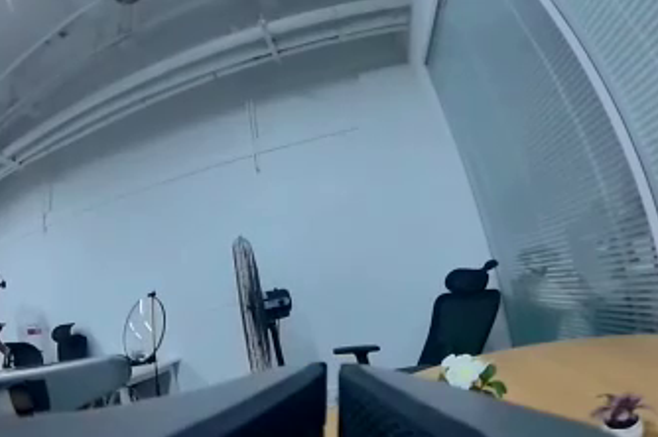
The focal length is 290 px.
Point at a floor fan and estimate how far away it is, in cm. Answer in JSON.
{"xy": [263, 310], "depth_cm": 148.9}
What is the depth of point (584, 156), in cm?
76.0
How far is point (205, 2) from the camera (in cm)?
193.1
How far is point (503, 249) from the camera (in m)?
1.450
